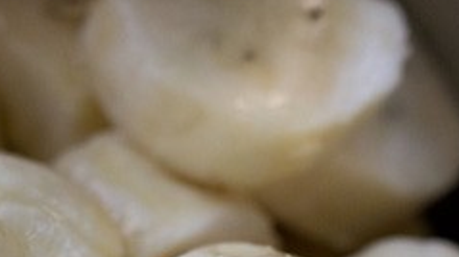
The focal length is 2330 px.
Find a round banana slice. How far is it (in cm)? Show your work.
Pixel: (237, 56)
Opposite edges: (83, 41), (398, 75)
Apparent size = √((398 − 83)² + (75 − 41)²) = 317 px
True size ≈ 3.3 cm
Distance = focal length × true size / apparent size = 2330 × 3.3 / 317 = 24.3 cm
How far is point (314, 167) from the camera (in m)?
0.247
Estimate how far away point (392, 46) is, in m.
0.242
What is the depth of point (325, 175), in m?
0.248
